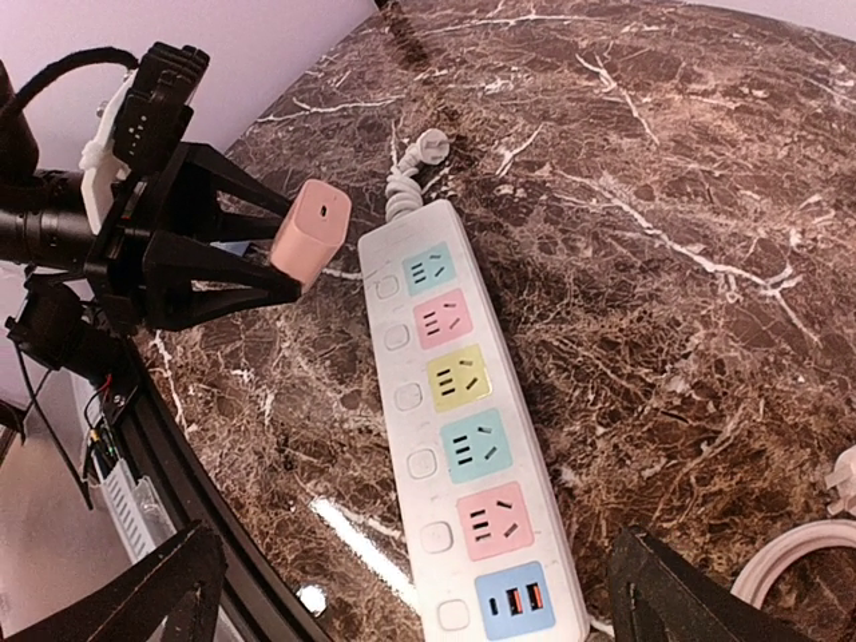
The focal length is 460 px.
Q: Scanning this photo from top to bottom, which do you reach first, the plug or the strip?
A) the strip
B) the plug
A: B) the plug
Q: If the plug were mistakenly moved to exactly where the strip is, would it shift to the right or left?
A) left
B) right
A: B) right
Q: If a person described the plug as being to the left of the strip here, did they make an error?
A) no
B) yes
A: A) no
